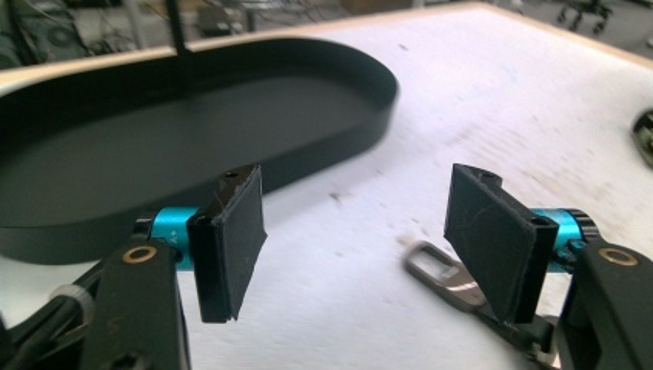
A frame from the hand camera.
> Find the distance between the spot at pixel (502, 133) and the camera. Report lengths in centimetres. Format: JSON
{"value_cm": 28.7}
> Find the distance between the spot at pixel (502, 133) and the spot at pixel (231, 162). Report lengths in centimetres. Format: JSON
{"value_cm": 22.7}
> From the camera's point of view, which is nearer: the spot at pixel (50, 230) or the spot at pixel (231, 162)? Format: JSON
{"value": "spot at pixel (50, 230)"}
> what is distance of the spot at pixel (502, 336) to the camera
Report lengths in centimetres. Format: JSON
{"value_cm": 15.5}
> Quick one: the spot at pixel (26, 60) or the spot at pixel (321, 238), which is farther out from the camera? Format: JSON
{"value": "spot at pixel (26, 60)"}
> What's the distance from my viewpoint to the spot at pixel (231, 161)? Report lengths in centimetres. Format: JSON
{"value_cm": 22.6}
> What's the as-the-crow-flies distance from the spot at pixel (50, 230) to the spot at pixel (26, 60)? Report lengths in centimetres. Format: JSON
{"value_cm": 135.2}
